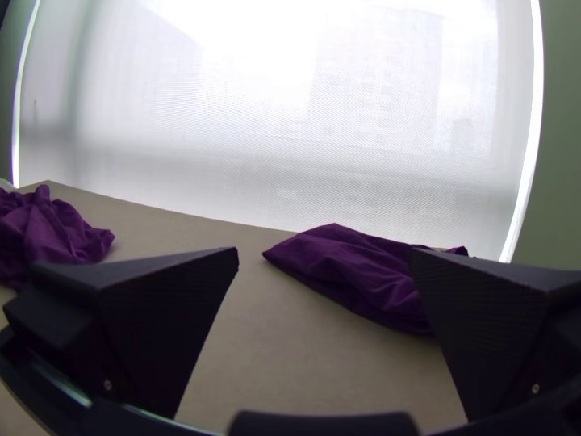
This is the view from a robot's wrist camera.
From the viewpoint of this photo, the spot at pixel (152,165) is 68.1 centimeters away.
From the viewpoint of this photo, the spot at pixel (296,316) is 31.5 centimeters away.
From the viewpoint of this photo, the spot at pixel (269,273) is 40.7 centimeters away.
